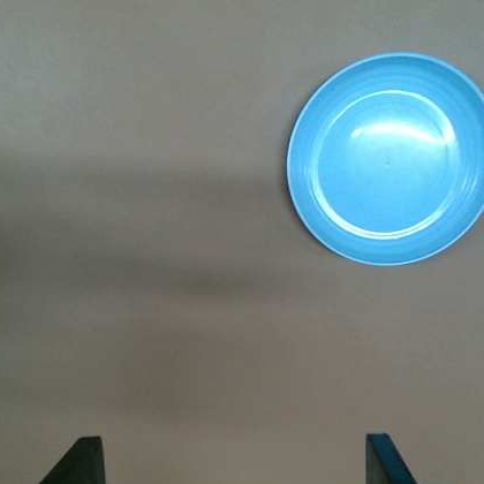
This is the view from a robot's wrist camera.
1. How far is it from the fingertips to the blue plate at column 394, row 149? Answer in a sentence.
The Euclidean distance from the gripper fingertips to the blue plate at column 394, row 149 is 14.1 in.
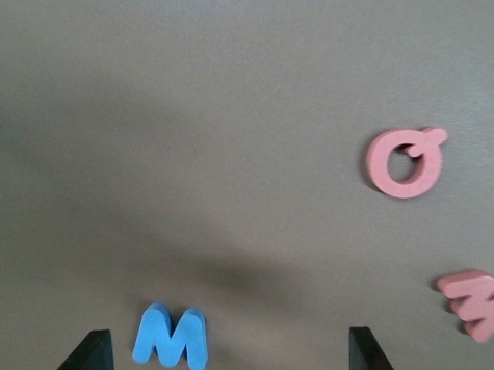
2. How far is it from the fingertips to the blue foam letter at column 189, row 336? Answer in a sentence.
The Euclidean distance from the gripper fingertips to the blue foam letter at column 189, row 336 is 2.0 in.
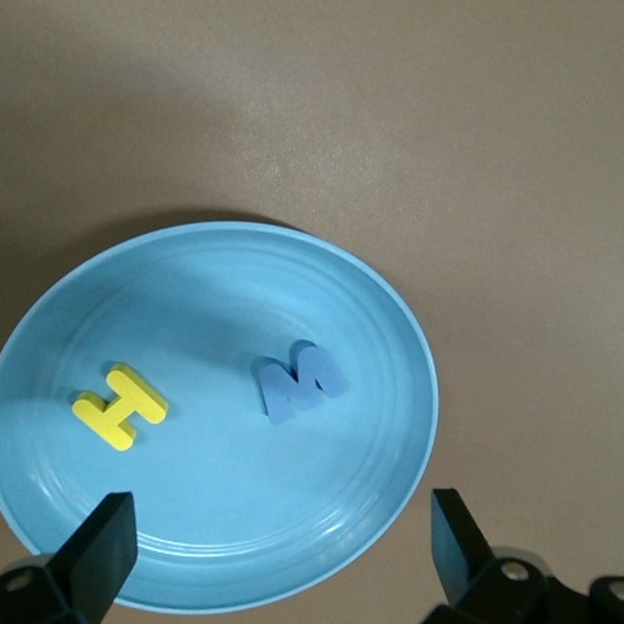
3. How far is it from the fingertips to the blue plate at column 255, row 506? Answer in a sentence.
The Euclidean distance from the gripper fingertips to the blue plate at column 255, row 506 is 4.1 in.
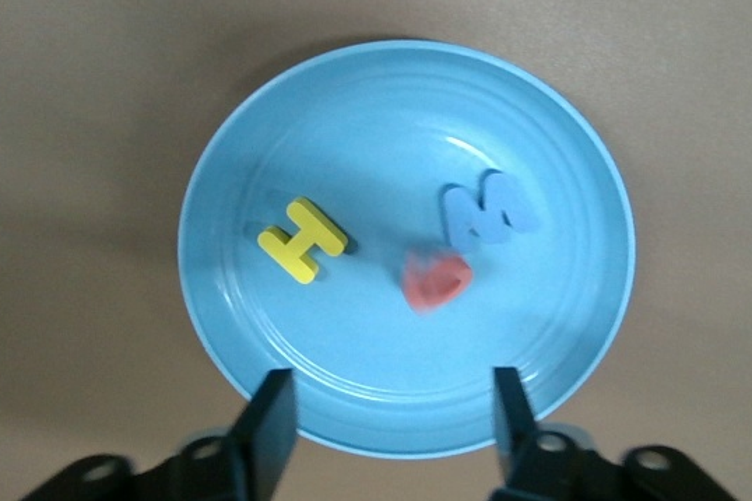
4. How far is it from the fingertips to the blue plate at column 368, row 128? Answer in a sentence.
The Euclidean distance from the gripper fingertips to the blue plate at column 368, row 128 is 4.5 in.
